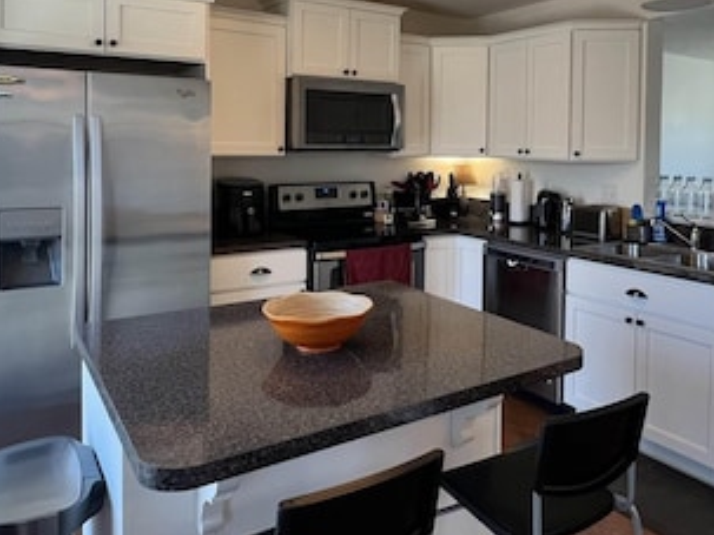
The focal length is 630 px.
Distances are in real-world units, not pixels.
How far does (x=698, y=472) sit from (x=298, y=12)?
302 centimetres

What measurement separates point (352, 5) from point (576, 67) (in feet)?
4.49

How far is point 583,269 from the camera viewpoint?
3200 mm

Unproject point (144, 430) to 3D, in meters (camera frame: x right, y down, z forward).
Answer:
(-0.39, 0.29, 1.29)

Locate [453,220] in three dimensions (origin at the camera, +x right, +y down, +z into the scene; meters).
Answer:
(0.70, -0.36, 4.44)

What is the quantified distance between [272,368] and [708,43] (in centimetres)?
561

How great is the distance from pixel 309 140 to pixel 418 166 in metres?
1.21

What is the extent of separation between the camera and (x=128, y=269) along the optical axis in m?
2.78

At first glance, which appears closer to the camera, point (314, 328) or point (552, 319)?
point (314, 328)

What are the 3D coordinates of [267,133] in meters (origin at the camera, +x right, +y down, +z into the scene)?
(-0.49, -0.77, 3.53)

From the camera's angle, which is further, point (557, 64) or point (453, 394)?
point (557, 64)

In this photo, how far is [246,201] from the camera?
3.51m

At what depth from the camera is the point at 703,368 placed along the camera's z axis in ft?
8.93

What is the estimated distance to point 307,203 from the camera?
387 centimetres

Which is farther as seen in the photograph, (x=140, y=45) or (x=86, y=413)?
(x=140, y=45)

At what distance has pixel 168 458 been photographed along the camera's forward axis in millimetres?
1175

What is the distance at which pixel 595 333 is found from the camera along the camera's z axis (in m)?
3.20

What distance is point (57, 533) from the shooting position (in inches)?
59.4

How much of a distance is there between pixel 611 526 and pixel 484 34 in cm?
332

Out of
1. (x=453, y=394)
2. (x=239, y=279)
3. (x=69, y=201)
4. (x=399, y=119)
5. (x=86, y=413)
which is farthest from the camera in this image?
(x=399, y=119)

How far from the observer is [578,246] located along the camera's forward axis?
11.1ft

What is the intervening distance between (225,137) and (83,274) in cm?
109

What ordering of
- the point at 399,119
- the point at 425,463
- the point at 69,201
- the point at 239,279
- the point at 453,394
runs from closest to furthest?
the point at 425,463
the point at 453,394
the point at 69,201
the point at 239,279
the point at 399,119
